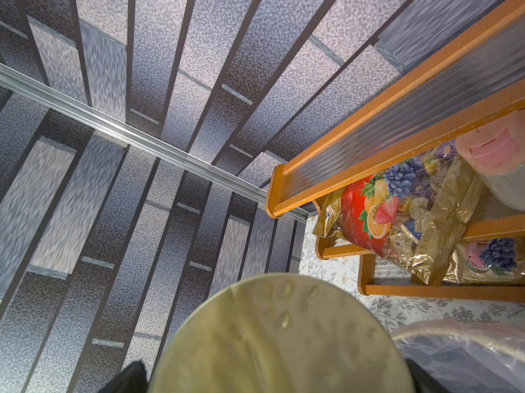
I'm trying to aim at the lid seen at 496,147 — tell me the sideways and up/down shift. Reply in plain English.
Before approaching the lid seen at 496,147, the arm must first move 19.5 cm right and 4.9 cm up.
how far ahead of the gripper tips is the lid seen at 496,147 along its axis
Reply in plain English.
The along-axis distance from the fingertips to the lid seen at 496,147 works out to 16.5 cm.
